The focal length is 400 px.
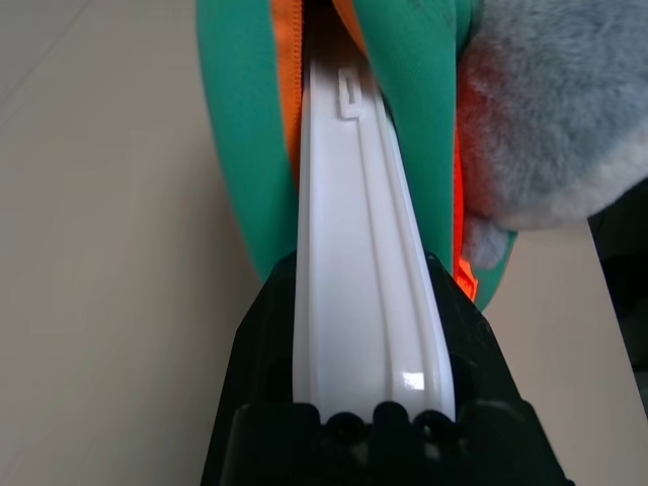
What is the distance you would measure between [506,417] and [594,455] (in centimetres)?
27.9

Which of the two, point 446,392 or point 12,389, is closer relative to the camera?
point 446,392

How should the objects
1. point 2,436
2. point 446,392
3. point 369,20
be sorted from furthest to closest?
point 2,436, point 369,20, point 446,392

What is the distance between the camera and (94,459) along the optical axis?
23.2 centimetres

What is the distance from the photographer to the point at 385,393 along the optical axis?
6.6 centimetres

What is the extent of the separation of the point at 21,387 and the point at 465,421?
11.42 inches

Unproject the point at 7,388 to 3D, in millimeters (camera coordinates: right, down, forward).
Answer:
(-199, 90, 247)

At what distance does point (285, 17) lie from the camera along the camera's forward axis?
10.7 centimetres

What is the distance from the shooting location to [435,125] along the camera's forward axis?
0.11 m

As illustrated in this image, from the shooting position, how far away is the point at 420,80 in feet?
0.34

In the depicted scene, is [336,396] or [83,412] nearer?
[336,396]

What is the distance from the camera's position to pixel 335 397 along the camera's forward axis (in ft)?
0.22

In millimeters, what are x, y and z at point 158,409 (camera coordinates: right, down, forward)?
(-106, 104, 251)

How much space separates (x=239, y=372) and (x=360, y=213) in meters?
0.04

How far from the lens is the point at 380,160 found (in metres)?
0.10

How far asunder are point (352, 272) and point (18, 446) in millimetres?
264

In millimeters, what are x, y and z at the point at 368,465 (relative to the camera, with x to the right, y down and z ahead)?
(6, 30, 55)

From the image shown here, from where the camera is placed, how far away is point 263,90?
4.47 inches

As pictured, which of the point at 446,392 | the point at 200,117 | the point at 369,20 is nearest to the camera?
the point at 446,392

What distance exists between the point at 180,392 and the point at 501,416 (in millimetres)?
241

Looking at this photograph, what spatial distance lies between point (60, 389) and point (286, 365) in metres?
0.25

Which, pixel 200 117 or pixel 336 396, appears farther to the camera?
pixel 200 117

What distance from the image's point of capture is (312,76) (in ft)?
0.40
